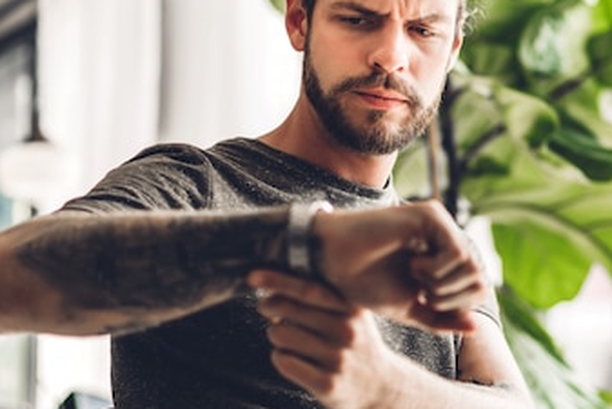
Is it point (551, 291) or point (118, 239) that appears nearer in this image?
point (118, 239)

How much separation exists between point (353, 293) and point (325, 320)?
39mm

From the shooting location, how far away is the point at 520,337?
2.50 m

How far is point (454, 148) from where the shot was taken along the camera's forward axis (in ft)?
8.83

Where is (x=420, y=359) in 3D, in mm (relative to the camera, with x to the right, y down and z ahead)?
(136, 183, 1556)

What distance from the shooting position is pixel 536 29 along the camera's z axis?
2754 mm

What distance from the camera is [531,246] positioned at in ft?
9.26

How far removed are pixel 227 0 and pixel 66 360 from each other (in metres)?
2.27

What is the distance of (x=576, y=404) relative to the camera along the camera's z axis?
2.45 meters

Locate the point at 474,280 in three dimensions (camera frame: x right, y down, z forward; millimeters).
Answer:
(140, 63, 1088)

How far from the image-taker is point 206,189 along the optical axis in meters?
1.50

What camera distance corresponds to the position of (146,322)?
3.76 ft

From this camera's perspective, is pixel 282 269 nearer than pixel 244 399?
Yes

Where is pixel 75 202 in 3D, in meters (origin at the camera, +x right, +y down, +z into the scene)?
(-0.22, 0.00, 1.29)

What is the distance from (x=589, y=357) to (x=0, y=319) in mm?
3725

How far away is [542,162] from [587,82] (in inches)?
9.6

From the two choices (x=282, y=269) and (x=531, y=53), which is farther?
(x=531, y=53)

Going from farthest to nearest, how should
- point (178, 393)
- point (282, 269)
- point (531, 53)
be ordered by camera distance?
point (531, 53), point (178, 393), point (282, 269)

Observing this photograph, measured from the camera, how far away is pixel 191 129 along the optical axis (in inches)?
223

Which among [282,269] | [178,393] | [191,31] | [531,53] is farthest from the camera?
[191,31]

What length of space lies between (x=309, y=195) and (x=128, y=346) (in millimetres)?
286

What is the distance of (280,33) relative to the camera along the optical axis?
552cm

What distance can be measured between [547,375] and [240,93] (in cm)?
315
